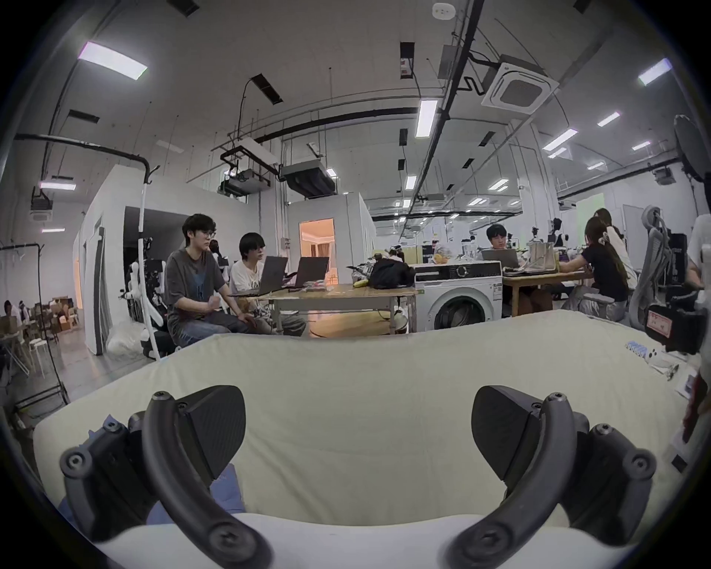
Question: please estimate depth for pixel column 430, row 309
Tell me briefly.
Answer: Somewhere near 4.0 feet.

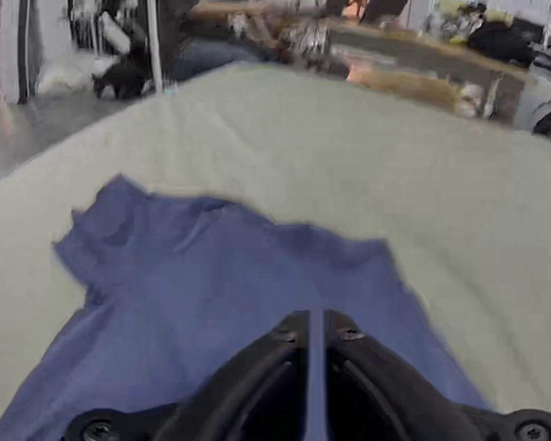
Question: please estimate depth for pixel column 389, row 187
Tell me briefly.
Answer: Somewhere near 1.2 feet.

